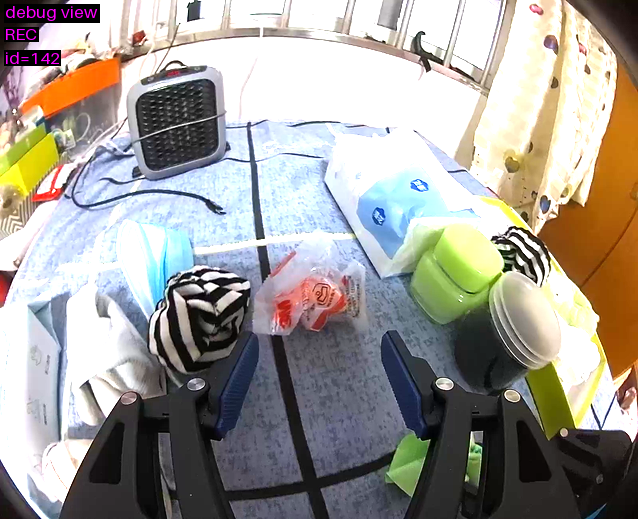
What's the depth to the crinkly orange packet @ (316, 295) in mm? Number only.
130
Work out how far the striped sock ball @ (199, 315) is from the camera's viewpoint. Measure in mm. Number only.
100
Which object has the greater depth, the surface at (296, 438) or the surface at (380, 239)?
surface at (380, 239)
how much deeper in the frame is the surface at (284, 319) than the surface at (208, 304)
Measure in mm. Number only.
26
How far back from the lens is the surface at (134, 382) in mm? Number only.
81
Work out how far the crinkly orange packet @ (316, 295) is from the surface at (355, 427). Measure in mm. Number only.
76
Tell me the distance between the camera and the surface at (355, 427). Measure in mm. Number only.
112
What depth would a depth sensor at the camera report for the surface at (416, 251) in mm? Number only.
164
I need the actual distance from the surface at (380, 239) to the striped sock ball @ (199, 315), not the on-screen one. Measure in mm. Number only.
129
